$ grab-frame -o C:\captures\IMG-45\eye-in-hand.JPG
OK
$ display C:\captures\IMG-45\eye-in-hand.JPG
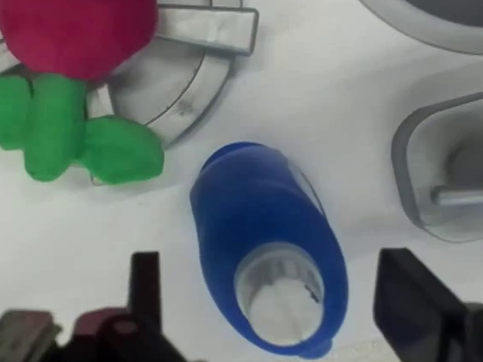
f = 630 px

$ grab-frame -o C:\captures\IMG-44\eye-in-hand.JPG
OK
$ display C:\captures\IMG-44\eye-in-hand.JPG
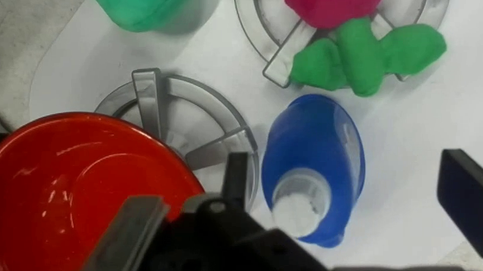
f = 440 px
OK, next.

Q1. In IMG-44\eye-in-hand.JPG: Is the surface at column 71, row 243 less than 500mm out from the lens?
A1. Yes.

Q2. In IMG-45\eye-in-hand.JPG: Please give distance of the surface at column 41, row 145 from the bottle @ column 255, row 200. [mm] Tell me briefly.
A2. They're about 95mm apart.

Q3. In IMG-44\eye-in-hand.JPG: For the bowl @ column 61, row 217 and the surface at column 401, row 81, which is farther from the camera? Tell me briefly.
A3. The bowl @ column 61, row 217 is further away.

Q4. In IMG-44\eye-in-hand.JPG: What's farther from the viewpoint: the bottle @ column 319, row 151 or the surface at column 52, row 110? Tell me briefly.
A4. The surface at column 52, row 110, by depth.

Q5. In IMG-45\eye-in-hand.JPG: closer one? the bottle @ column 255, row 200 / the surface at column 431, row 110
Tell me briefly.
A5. The bottle @ column 255, row 200 is in front.

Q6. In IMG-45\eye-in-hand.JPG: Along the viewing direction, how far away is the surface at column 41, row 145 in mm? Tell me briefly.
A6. About 240mm from the camera.

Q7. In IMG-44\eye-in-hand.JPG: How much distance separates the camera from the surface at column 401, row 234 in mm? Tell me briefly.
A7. It's 288mm away.

